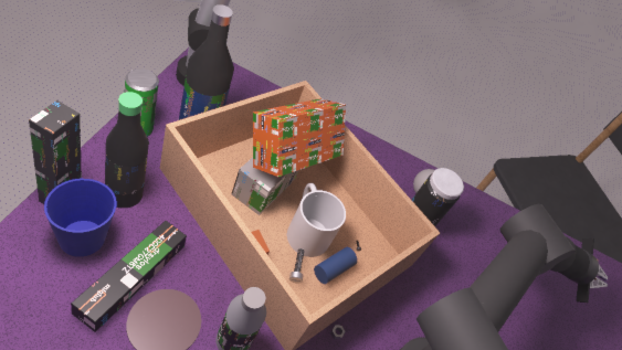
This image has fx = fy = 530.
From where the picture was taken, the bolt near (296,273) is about 0.912 m away.
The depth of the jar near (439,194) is 0.965 m.
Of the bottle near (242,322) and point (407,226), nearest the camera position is the bottle near (242,322).
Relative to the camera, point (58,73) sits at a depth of 2.046 m.
